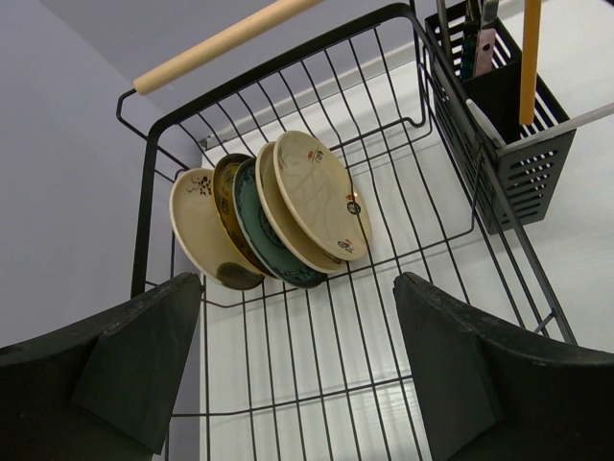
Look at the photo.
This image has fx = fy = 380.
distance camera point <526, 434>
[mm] 63 mm from the camera.
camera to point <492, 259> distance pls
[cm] It's roughly 36.9 cm from the lens.
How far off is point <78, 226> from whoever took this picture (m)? 0.397 m from the camera.
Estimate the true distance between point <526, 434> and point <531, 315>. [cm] The distance is about 32.2 cm.
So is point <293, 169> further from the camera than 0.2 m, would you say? Yes
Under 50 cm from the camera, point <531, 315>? Yes
